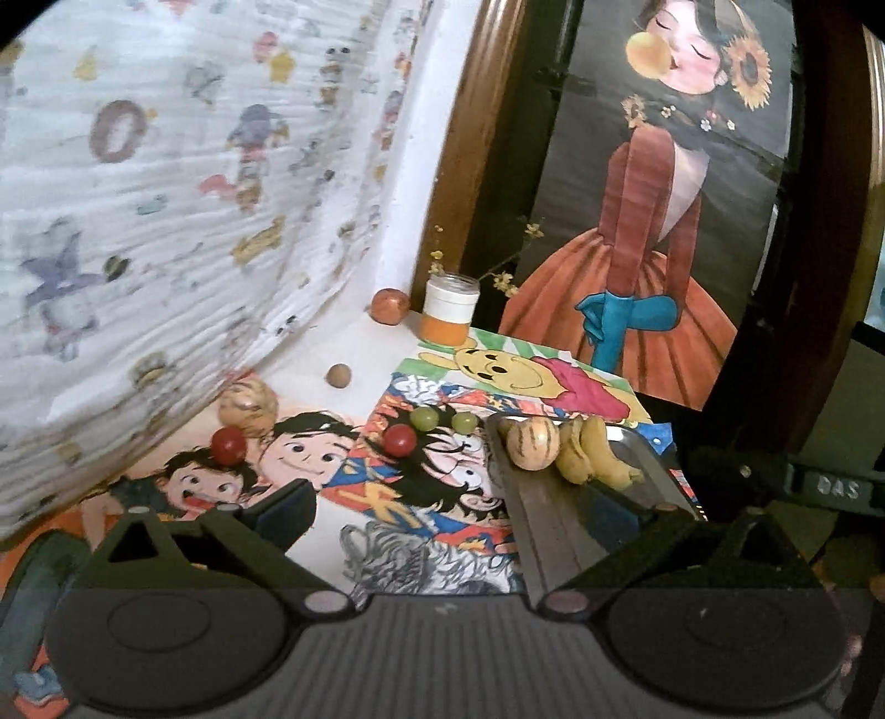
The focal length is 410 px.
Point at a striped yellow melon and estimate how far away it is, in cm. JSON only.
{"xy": [532, 443], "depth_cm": 36.0}
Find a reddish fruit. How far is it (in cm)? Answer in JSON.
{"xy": [228, 445], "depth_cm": 27.7}
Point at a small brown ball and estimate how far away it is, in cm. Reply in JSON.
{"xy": [339, 375], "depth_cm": 44.1}
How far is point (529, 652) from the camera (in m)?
0.047
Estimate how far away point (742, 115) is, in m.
0.633
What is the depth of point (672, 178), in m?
0.740
